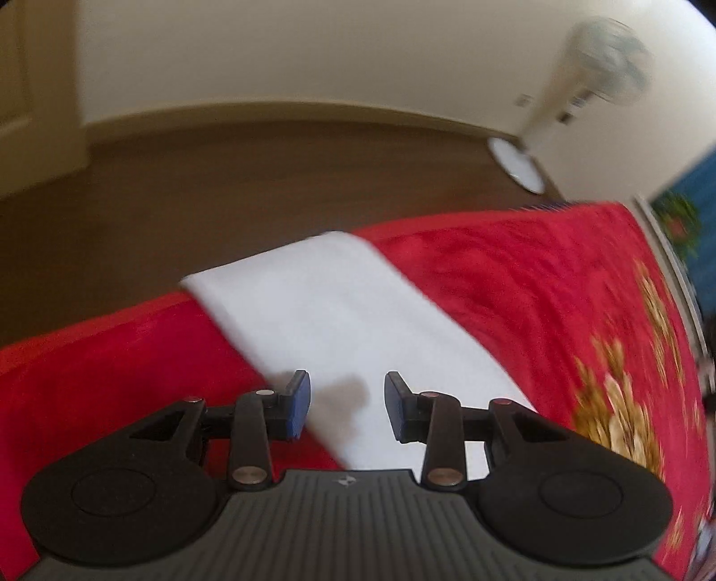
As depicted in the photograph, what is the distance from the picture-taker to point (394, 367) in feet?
0.698

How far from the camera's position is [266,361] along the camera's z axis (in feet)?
0.591

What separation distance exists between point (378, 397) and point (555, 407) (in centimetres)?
21.7

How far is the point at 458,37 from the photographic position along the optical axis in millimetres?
933

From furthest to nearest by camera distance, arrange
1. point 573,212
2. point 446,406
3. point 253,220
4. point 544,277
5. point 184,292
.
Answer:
point 253,220, point 573,212, point 544,277, point 184,292, point 446,406

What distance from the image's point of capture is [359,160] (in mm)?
1118

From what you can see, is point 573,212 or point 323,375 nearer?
point 323,375

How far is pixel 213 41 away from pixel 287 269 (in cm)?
88.8

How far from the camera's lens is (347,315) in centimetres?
21.8

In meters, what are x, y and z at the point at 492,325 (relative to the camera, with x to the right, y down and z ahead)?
(0.126, 0.024, 0.278)

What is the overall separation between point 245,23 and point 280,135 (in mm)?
425

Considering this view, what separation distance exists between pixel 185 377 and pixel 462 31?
1384 mm

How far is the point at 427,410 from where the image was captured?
10.1 cm

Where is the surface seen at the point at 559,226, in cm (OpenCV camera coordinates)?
(35.3, -12.1, 47.6)

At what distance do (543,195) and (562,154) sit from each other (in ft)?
0.976

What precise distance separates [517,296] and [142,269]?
76.7cm

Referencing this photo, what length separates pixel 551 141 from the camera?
5.046ft

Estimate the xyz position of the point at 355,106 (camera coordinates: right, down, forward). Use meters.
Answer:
(0.020, -0.741, 1.134)

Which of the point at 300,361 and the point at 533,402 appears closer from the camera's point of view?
the point at 300,361

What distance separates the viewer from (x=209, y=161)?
0.870m

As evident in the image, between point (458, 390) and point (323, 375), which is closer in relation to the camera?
point (323, 375)

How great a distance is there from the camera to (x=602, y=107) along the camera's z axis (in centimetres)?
118.1

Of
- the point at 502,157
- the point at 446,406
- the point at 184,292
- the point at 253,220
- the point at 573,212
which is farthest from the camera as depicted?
the point at 502,157
